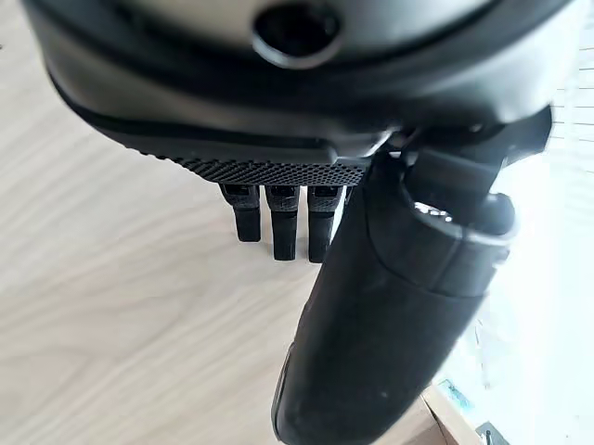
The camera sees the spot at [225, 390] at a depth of 22.6 cm.
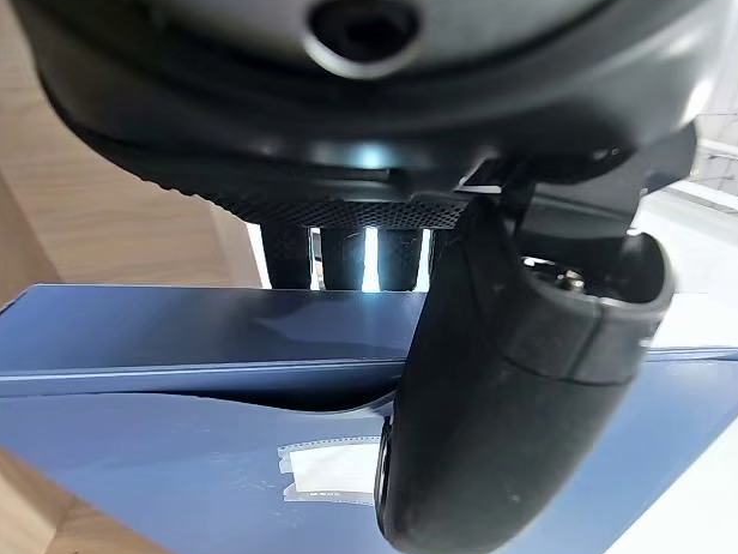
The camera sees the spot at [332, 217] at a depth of 9.3 cm.
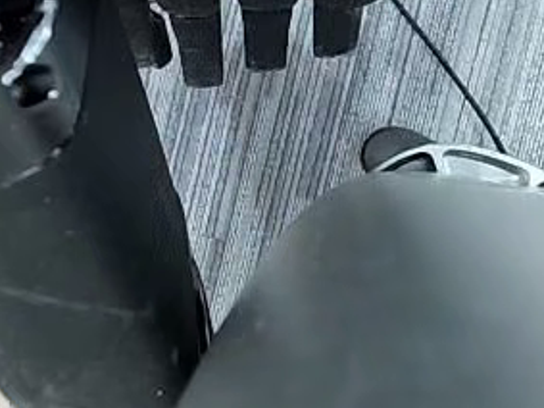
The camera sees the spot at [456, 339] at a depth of 7.4 cm.
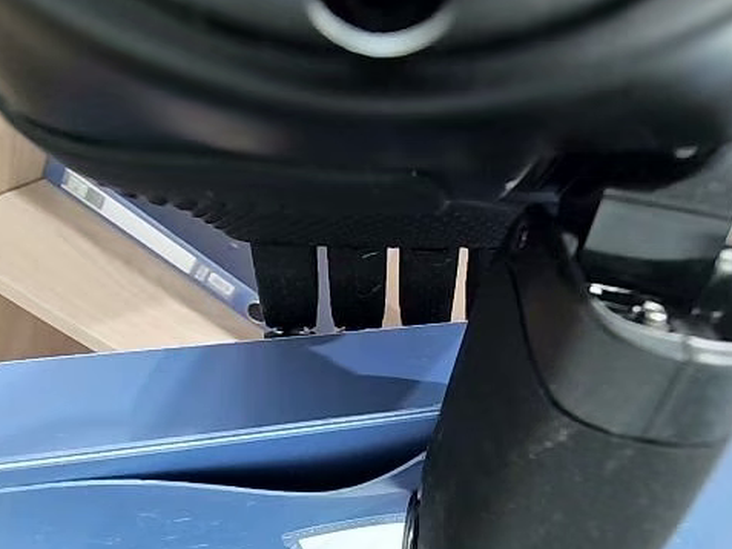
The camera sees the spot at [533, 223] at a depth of 6.0 cm.
